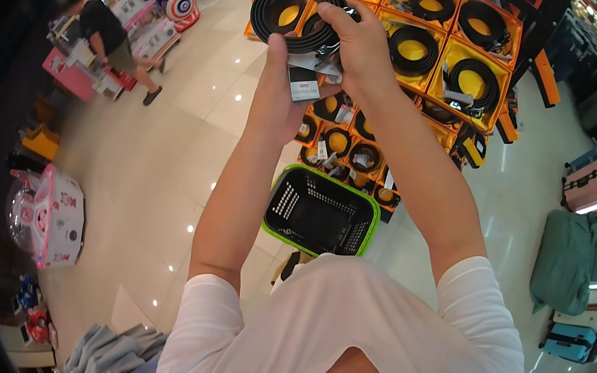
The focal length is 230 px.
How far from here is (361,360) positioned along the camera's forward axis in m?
0.174

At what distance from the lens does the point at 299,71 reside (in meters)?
0.276

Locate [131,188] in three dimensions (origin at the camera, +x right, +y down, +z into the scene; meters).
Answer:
(-1.883, 0.002, 2.035)

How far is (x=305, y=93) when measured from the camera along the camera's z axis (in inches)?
10.74

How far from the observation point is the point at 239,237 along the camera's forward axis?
295 mm

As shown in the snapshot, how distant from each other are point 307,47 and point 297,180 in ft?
3.331

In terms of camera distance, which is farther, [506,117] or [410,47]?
[506,117]

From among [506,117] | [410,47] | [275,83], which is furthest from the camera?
[506,117]

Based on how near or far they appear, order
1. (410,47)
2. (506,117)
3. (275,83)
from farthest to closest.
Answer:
(506,117) → (410,47) → (275,83)

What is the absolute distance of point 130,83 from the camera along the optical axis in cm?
210.7

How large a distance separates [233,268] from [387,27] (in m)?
0.548

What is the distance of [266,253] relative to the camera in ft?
4.722

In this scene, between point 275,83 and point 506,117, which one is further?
point 506,117

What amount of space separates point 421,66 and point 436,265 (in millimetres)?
354

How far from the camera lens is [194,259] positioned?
299 millimetres

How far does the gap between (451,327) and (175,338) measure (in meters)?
0.312

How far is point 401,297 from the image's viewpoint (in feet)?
0.916

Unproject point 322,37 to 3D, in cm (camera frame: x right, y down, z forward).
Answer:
(2.4, -16.4, 20.7)

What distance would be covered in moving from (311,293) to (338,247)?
1.061 metres

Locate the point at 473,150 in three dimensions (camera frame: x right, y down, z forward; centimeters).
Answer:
(77.1, -16.7, 77.2)

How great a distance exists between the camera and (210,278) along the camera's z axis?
268mm

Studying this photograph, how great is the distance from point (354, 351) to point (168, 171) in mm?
2050
